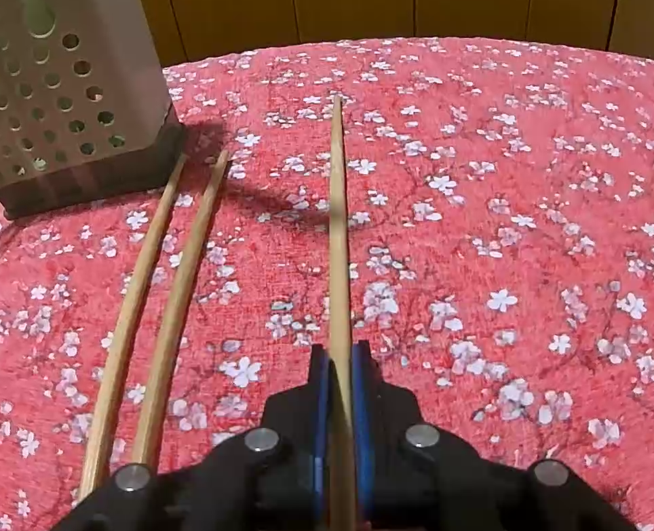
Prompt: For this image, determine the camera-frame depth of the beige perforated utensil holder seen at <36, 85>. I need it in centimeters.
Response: 14.8 cm

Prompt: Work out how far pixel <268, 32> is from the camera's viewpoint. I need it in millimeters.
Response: 1171 mm

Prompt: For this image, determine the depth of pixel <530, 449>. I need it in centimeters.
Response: 10.6 cm

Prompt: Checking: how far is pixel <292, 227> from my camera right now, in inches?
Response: 6.8 in

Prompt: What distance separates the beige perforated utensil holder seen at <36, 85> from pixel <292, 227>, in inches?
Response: 5.6 in

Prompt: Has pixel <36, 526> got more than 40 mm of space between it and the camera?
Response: Yep

